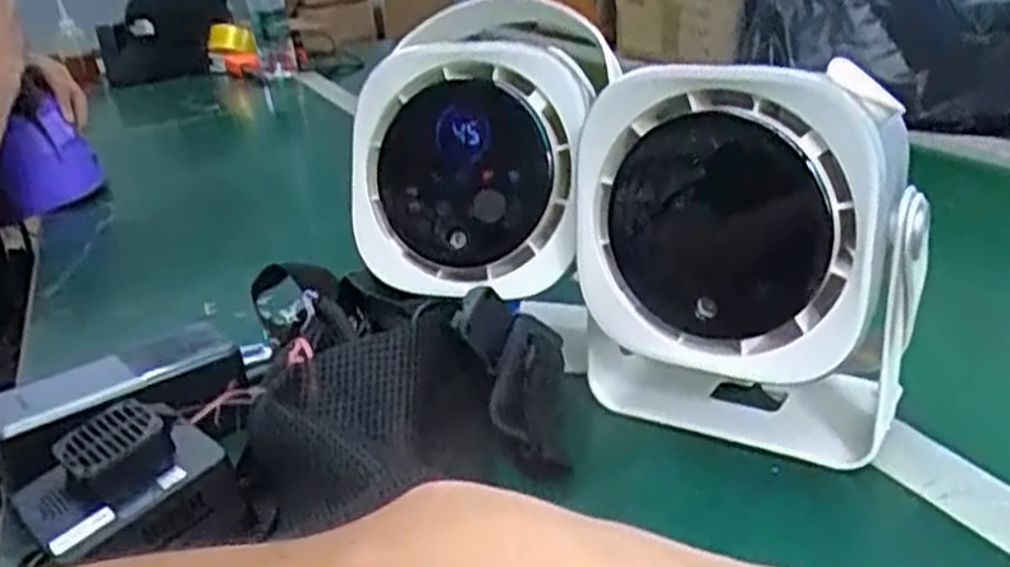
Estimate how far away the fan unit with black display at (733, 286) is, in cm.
45.1
